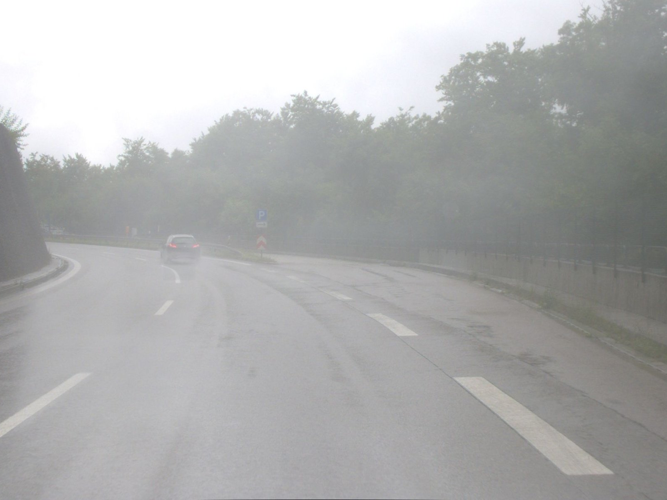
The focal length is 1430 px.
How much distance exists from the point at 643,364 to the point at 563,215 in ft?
130

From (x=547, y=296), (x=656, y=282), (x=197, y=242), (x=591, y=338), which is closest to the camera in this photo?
(x=591, y=338)

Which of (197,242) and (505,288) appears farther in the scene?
(197,242)

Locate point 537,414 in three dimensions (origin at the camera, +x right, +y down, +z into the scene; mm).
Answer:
(1670, 1341, 11745)

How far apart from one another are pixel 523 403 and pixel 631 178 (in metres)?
43.1

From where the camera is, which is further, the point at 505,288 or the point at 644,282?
the point at 505,288

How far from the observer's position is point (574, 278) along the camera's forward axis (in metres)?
33.6

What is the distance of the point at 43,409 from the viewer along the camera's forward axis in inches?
476

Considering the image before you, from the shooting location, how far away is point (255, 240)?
73669 millimetres

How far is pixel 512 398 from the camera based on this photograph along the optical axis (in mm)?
12800

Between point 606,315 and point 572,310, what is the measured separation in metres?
3.92

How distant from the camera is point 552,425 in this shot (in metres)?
11.0

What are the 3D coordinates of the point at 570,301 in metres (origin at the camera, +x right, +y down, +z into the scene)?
(4.69, 1.01, 28.34)

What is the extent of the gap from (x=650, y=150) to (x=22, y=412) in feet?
151

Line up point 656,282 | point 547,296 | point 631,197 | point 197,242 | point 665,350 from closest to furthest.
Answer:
point 665,350 < point 656,282 < point 547,296 < point 631,197 < point 197,242

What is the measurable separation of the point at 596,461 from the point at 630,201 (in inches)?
1782

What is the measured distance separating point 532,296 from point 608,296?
616cm

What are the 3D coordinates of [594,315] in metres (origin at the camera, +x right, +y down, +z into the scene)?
(4.33, 1.07, 23.71)

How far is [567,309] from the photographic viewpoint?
27294mm

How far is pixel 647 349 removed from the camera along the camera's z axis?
59.7 ft

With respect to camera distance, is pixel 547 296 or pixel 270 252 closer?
pixel 547 296

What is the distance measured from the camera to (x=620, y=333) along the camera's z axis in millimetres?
20511

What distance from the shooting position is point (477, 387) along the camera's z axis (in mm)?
14150
